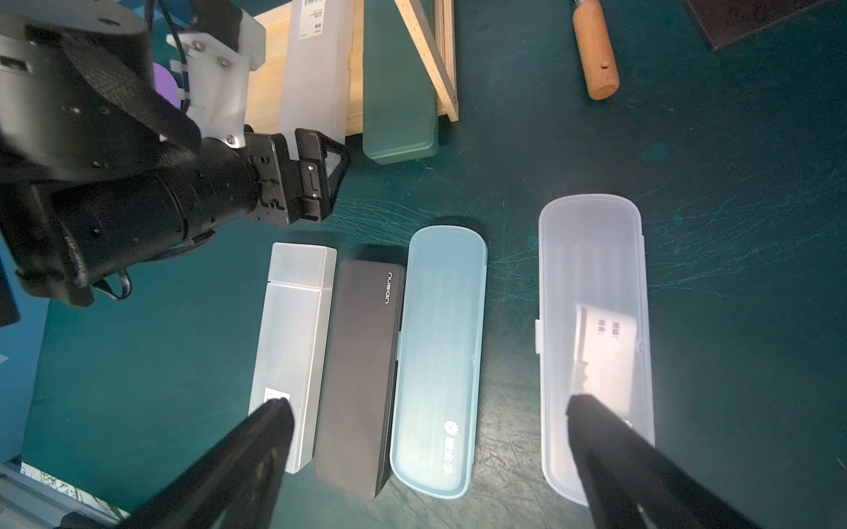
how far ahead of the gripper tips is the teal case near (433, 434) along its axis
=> Approx. 10 cm.
